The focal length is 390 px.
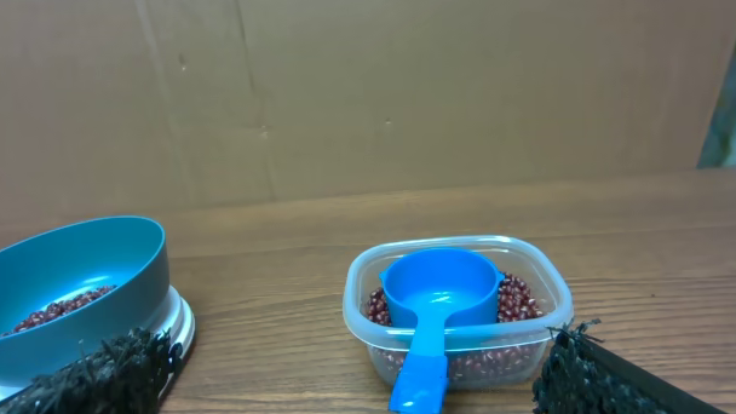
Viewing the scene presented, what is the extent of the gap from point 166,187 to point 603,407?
69.2 cm

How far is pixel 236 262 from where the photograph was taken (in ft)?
1.594

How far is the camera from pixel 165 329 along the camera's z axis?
326 mm

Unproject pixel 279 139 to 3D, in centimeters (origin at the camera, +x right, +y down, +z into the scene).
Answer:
(-13.9, -10.5, 60.9)

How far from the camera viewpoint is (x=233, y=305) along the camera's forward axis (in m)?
0.408

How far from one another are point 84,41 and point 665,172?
890mm

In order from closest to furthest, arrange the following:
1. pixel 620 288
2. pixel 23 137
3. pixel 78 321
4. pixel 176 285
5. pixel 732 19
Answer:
pixel 78 321, pixel 620 288, pixel 176 285, pixel 732 19, pixel 23 137

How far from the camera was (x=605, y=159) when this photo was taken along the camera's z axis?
0.610 meters

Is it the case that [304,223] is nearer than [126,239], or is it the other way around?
[126,239]

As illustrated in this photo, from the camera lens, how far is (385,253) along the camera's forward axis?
1.124 ft

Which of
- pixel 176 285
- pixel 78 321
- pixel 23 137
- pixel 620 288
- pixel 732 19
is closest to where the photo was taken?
pixel 78 321

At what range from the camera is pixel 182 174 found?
0.638m

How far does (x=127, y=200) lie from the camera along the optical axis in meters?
0.660

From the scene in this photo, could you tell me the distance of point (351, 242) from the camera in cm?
50.3

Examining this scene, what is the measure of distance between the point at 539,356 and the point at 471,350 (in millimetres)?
55

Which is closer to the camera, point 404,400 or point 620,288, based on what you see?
point 404,400

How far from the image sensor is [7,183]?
2.138 ft

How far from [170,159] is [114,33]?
0.193 metres

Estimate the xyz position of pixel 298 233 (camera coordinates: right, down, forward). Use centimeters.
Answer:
(-9.6, 3.6, 54.1)

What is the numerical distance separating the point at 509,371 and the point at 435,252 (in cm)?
10.7

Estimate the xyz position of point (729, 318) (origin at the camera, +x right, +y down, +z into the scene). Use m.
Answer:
(0.302, 0.094, 0.331)

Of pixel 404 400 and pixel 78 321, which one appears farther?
pixel 78 321

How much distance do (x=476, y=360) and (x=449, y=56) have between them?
43.0 cm
